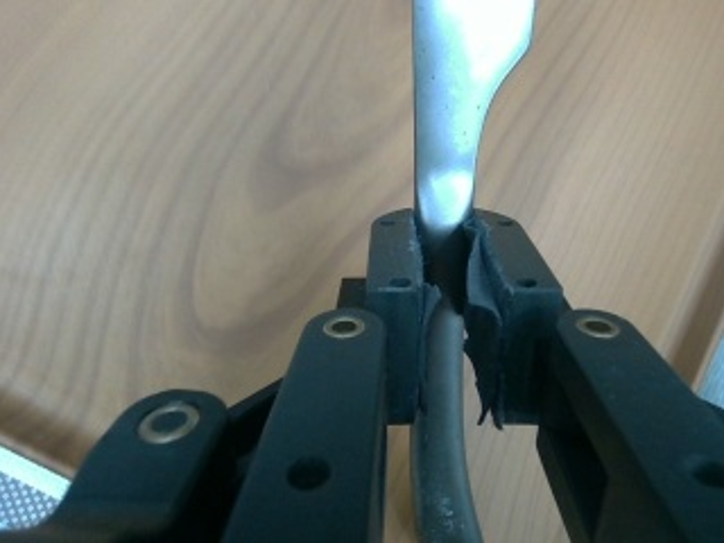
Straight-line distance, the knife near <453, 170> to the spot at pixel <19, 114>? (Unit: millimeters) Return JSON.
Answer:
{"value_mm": 132}
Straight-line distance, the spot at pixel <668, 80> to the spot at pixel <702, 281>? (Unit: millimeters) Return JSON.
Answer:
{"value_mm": 74}
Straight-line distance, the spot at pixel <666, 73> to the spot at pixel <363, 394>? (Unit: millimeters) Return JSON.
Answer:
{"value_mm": 178}
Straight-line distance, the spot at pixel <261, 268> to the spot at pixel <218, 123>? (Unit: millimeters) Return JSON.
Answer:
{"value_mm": 47}
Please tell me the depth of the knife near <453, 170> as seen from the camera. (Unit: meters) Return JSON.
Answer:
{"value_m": 0.101}
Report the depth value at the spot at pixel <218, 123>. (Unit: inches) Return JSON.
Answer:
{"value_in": 6.2}
